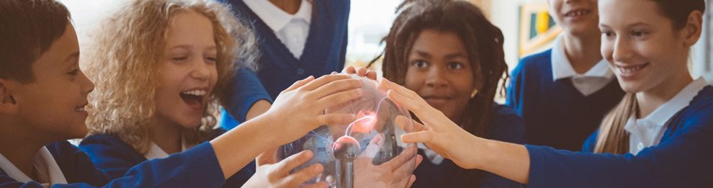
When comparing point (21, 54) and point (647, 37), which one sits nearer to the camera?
point (21, 54)

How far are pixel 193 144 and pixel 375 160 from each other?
56cm

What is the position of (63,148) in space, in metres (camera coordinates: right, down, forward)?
(-0.44, 0.08, 1.12)

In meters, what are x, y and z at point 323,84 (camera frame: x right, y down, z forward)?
(-0.04, -0.01, 0.90)

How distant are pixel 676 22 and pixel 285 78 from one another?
719mm

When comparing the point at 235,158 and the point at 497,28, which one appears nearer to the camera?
the point at 235,158

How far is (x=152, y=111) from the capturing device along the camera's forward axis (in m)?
1.23

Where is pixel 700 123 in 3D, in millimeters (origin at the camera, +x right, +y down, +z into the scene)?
(577, 50, 1249)

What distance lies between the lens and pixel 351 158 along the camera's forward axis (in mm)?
866

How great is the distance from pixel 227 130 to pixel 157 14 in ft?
0.93

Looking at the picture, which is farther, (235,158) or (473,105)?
(473,105)

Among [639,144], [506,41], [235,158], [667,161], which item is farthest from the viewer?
[506,41]

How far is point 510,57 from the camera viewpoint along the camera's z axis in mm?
4379

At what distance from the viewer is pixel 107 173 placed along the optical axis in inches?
44.9

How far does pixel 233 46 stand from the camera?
1.35 metres

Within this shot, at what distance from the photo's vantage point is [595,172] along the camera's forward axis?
108 centimetres

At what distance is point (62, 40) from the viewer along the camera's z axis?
3.16 ft

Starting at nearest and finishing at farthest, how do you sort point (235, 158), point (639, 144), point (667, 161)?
point (235, 158)
point (667, 161)
point (639, 144)

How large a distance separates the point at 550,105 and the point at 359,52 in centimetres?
217

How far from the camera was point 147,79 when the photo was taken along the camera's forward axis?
121 cm

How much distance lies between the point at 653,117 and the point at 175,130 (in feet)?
2.83

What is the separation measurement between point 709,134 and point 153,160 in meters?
0.90

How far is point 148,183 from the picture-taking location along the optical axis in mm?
867
